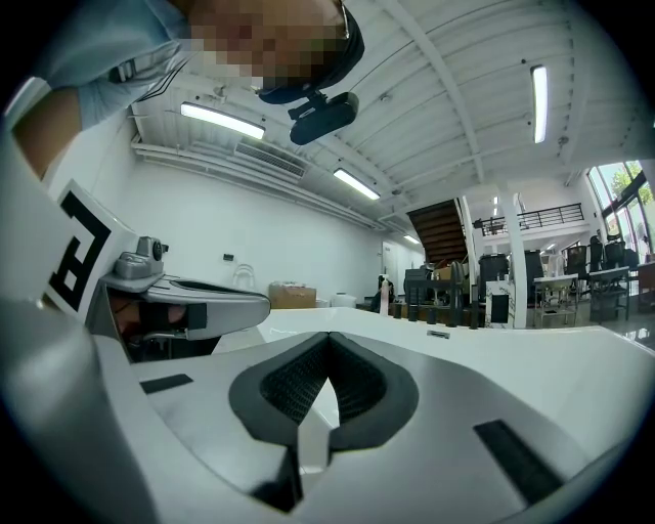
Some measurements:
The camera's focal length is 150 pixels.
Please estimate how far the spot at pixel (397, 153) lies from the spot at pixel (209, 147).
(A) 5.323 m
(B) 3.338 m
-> B
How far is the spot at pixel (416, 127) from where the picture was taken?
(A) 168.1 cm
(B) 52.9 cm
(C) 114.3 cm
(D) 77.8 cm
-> A
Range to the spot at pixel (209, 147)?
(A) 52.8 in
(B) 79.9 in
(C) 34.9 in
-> B
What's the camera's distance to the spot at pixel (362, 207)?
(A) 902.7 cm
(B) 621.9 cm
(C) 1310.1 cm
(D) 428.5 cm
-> D
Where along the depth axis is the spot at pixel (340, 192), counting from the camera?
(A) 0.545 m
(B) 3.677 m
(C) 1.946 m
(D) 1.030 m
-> B
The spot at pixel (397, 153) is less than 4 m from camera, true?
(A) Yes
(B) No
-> A
